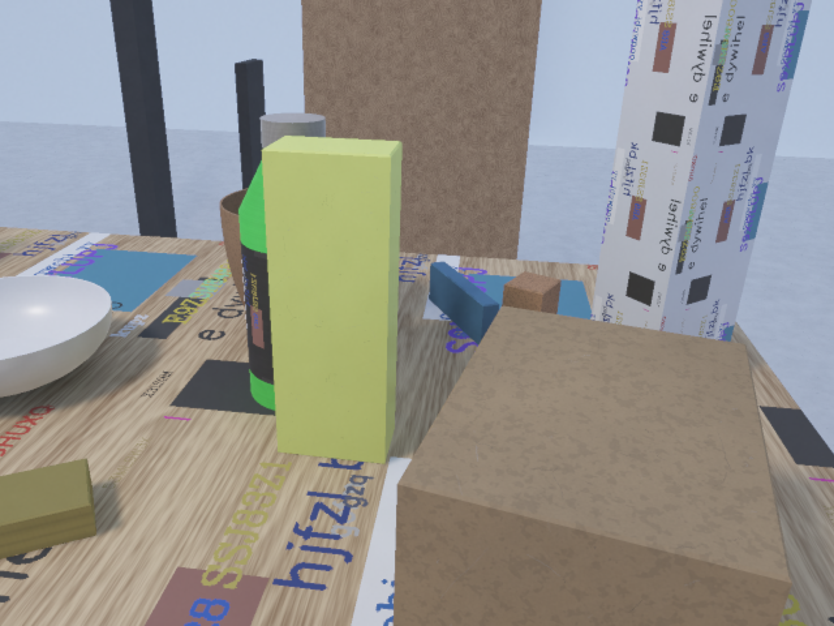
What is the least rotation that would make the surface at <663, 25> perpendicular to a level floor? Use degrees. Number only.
0
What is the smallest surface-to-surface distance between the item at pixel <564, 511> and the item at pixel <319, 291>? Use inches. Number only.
1.8
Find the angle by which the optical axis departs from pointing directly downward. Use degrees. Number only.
66
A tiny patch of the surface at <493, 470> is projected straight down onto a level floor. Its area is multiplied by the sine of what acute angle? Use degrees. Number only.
90
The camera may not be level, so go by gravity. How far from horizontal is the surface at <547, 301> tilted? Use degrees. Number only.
89
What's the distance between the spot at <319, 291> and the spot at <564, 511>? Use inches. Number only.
6.1
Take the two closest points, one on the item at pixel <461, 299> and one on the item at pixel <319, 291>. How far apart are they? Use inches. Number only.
4.1
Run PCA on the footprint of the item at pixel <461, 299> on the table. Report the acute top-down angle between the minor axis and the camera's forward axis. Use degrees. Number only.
67
